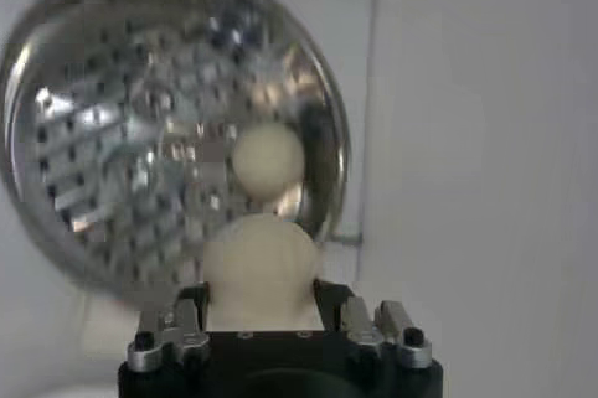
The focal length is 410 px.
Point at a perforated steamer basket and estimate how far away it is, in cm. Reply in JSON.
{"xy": [159, 56], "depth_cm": 40.0}
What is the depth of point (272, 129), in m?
0.39
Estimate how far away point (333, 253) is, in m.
0.62
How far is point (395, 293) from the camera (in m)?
0.57
